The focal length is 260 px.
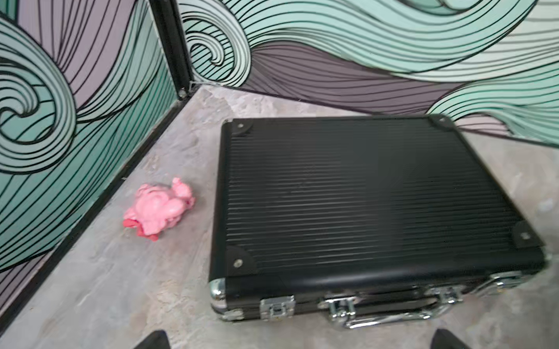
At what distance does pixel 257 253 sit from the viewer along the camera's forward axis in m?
0.206

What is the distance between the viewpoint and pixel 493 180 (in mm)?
266

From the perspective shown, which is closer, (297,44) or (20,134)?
(20,134)

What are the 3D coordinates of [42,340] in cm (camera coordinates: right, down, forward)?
(-19.5, 12.9, 22.4)

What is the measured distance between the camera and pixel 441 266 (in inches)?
8.03

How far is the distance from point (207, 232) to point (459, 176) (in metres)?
0.279

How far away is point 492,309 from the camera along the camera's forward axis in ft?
0.779

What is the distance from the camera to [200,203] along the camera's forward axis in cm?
31.5

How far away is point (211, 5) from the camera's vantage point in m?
0.436

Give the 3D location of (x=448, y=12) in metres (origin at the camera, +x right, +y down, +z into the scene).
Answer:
(0.238, -0.212, 0.363)

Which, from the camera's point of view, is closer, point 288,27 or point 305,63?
point 288,27

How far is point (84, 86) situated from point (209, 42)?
8.57 inches

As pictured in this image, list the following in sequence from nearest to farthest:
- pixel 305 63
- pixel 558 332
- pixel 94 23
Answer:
pixel 558 332
pixel 94 23
pixel 305 63

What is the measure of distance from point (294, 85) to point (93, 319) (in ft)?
1.370

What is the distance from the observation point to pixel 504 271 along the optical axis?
206mm

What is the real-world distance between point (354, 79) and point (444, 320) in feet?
1.186

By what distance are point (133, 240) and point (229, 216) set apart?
0.126 meters

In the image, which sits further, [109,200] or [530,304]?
[109,200]

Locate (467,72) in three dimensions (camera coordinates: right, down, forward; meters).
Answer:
(0.299, -0.151, 0.403)

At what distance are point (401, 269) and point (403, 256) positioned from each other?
1.1 centimetres

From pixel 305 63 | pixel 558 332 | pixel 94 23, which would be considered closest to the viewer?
pixel 558 332

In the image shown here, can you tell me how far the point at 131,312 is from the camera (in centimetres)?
23.7

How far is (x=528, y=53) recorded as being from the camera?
0.367 m
